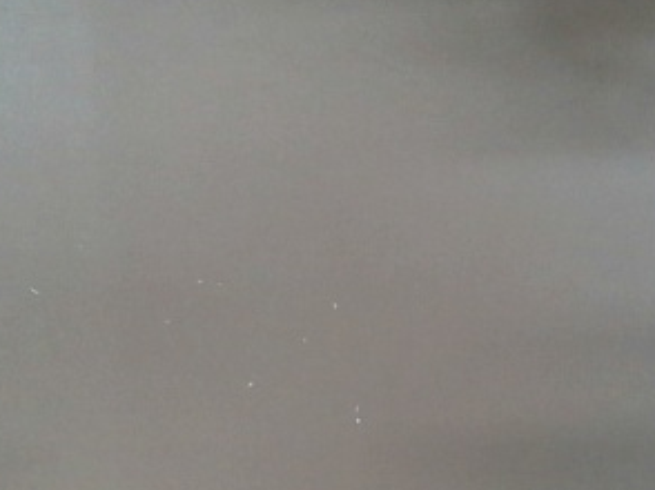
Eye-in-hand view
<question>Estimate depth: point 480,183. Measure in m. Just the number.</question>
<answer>0.570</answer>
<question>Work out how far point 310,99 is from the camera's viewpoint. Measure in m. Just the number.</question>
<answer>0.560</answer>
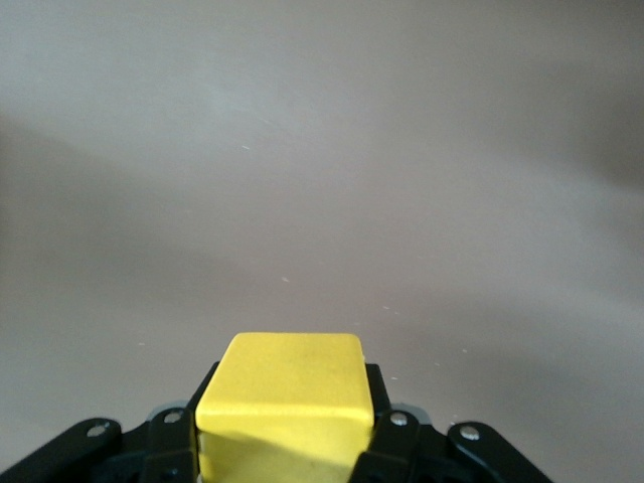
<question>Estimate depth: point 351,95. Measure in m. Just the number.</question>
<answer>0.382</answer>
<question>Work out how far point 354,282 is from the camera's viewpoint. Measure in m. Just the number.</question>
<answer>0.406</answer>
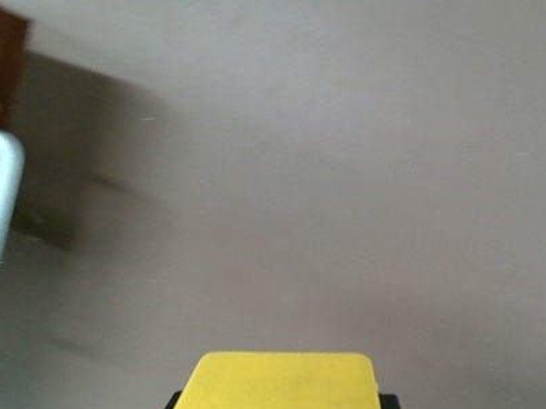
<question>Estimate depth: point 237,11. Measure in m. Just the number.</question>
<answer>0.480</answer>
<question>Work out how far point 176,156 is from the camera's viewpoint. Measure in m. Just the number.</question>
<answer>0.502</answer>
